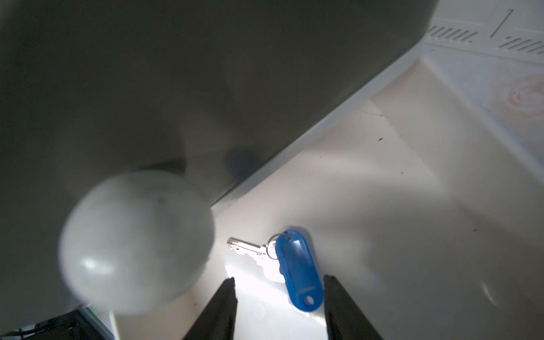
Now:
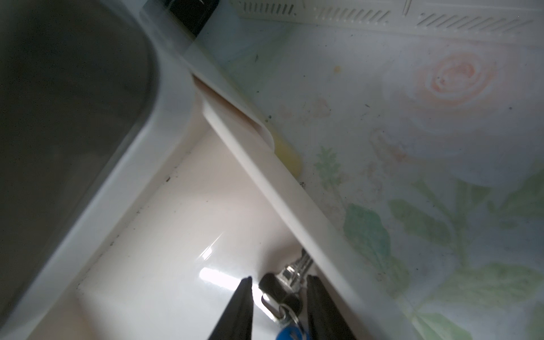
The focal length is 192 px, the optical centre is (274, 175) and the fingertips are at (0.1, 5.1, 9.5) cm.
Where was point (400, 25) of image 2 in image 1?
[482, 46]
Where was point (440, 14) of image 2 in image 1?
[525, 39]
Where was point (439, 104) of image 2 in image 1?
[514, 116]
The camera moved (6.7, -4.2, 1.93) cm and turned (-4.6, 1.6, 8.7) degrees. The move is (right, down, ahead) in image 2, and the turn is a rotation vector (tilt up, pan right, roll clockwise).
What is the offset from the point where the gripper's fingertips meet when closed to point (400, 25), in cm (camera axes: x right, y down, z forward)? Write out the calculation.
In image 1: (482, 46)
Lens distortion: small
Without the rotation = (482, 46) rotated by (4.6, -1.6, -8.7) degrees = (460, -5)
Shift in x = 460 − 400 = 60 px
Pixels from centre = 460 − 274 = 186 px
Depth = (focal length × move right − pixels from centre × move ahead) ÷ shift = (192 × 6.7 − 186 × 1.93) ÷ 60 = (1286.4 − 358.98) ÷ 60 = 927.42 ÷ 60 = 15.5 cm
Right of the camera ≈ 10.3 cm
Down from the camera ≈ -11.4 cm
Offset = (right, down, depth) − fingertips = (10.3, -11.4, 15.5) − (0.1, 5.1, 9.5) = (10.2, -16.5, 6.0) cm
Would closing now pinch that exact spot? no
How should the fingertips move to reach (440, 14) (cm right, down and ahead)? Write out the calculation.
In image 1: (525, 39)
Lens distortion: small
Without the rotation = (525, 39) rotated by (4.6, -1.6, -8.7) degrees = (503, -19)
Shift in x = 503 − 440 = 63 px
Pixels from centre = 503 − 274 = 229 px
Depth = (focal length × move right − pixels from centre × move ahead) ÷ shift = (192 × 6.7 − 229 × 1.93) ÷ 63 = (1286.4 − 441.97) ÷ 63 = 844.43 ÷ 63 = 13.4 cm
Right of the camera ≈ 11.6 cm
Down from the camera ≈ -10.6 cm
Offset = (right, down, depth) − fingertips = (11.6, -10.6, 13.4) − (0.1, 5.1, 9.5) = (11.5, -15.7, 3.9) cm
Would closing now pinch that exact spot? no
